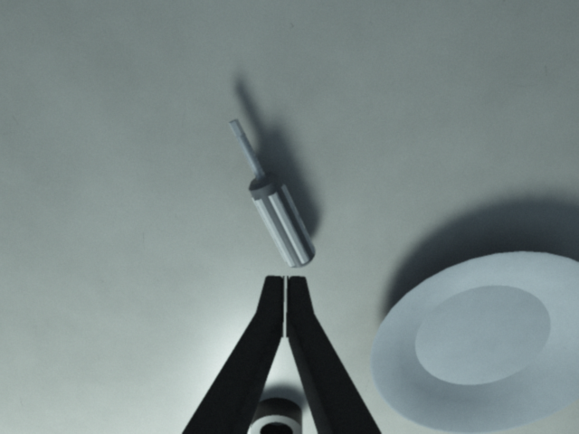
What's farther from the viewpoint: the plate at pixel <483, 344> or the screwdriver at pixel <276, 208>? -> the plate
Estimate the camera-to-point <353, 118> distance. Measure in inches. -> 9.6 inches
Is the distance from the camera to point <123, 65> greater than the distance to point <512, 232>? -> no
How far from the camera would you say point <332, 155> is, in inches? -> 10.0 inches
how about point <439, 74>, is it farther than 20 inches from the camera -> no
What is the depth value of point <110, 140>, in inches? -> 9.9 inches
